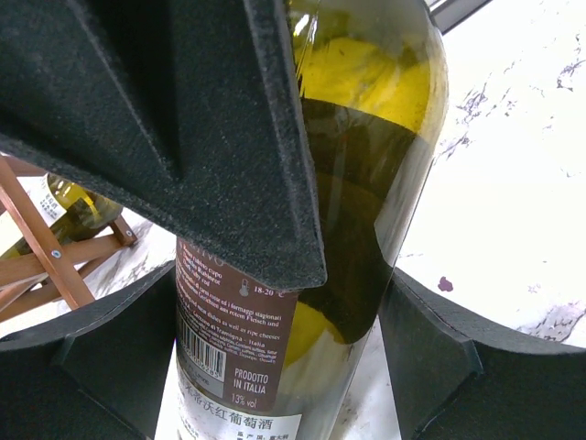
- Looking at the image, is the wooden wine rack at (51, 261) situated on the gripper's left or right?
- Left.
- How much more must the gripper move forward for its fingers to be level with the wooden wine rack? Write numbers in words.
- Nine centimetres.
- How far from the tips of my gripper is the bottle at (267, 357)? Write numbers in words.
- Five centimetres.
